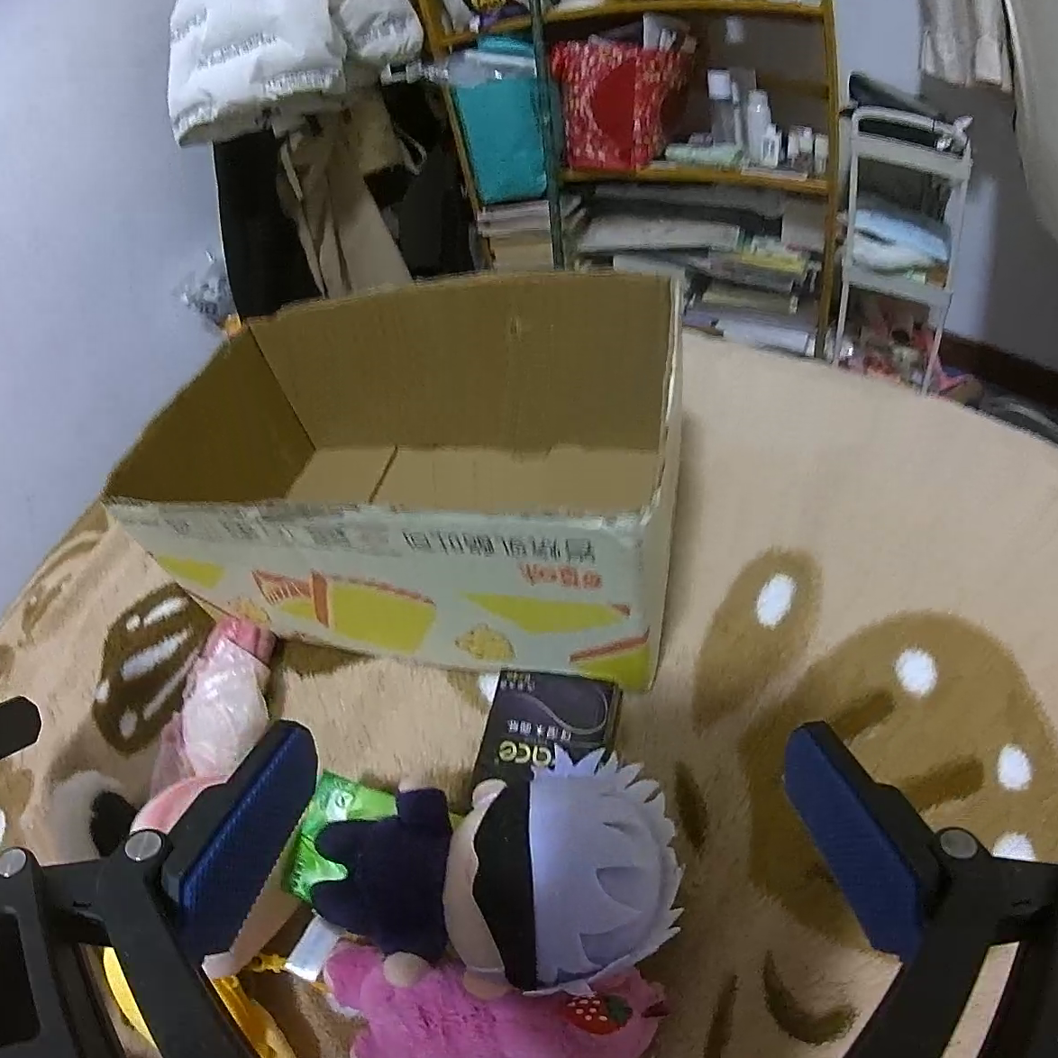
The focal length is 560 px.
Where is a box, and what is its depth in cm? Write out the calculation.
Position in the image: (541, 714)
Edges: (486, 724), (613, 746)
Apparent size = sqrt((613 - 486)**2 + (746 - 724)**2) = 129 px
Actual size ~ 4.9 cm
Depth = focal length * actual size / apparent size = 560 * 4.9 / 129 = 21.3 cm
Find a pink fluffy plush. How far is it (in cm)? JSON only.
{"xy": [430, 1035], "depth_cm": 12.1}
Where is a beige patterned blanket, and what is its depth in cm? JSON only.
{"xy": [801, 588], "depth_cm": 24.1}
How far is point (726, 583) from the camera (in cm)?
25.0
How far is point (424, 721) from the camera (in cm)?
23.3
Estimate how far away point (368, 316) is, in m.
0.256
